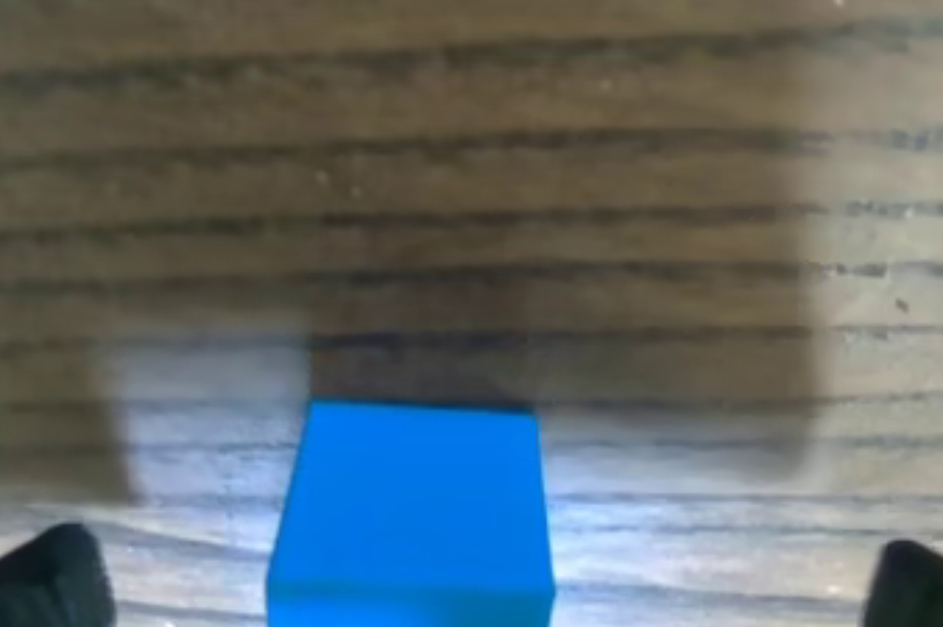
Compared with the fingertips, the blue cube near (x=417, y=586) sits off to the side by 0.6 centimeters to the left.
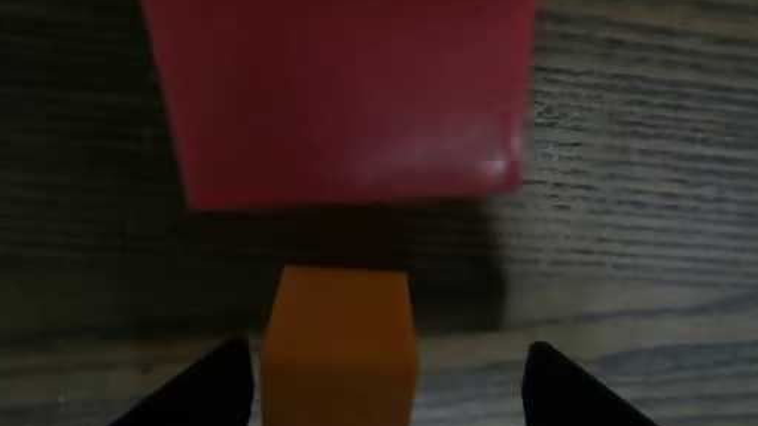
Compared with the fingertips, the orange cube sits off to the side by 0.7 centimeters to the left.
